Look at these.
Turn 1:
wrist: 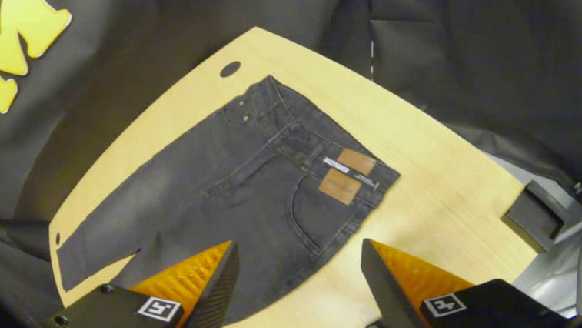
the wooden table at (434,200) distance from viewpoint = 23 cm
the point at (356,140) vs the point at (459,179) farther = the point at (356,140)
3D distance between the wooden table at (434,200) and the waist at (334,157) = 13 cm
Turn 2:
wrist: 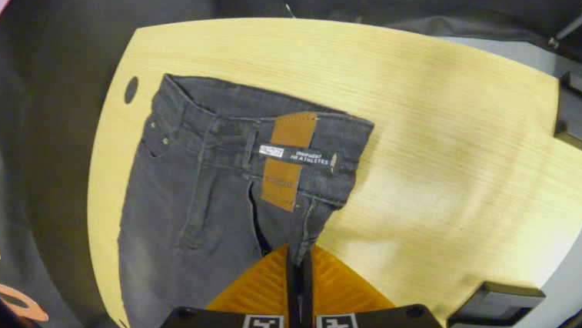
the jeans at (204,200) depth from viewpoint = 23 cm
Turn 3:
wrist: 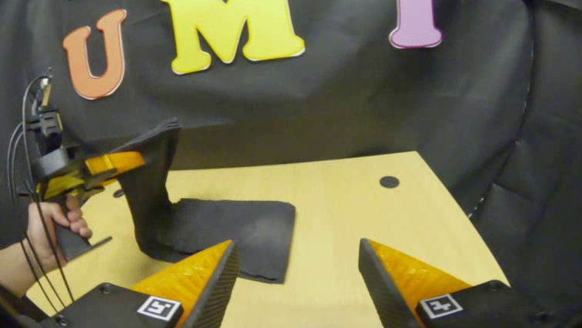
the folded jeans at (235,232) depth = 50 cm
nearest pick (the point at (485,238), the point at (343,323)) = the point at (343,323)
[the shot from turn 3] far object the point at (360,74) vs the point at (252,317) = the point at (360,74)
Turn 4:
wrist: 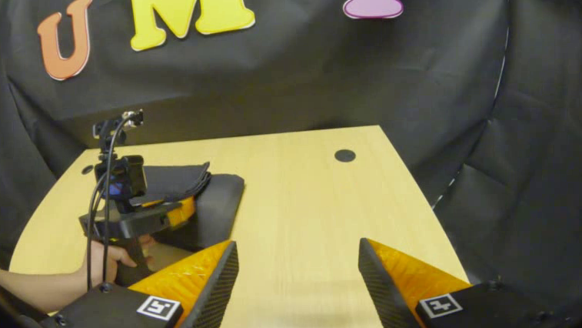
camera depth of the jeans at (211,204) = 49 cm
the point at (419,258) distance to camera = 36 cm
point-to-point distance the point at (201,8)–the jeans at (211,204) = 51 cm
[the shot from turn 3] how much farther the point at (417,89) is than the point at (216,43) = 9 cm
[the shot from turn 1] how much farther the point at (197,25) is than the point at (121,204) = 10 cm
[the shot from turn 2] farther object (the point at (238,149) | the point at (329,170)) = the point at (238,149)
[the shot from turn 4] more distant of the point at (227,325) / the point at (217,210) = the point at (217,210)
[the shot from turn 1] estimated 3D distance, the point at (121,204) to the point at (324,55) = 72 cm
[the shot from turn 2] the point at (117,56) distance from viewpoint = 40 cm
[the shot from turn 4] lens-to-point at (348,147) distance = 65 cm
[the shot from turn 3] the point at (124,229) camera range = 55 cm
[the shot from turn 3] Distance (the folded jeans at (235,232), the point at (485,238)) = 104 cm
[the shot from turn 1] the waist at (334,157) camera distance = 29 cm
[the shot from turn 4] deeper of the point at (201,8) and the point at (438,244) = the point at (201,8)
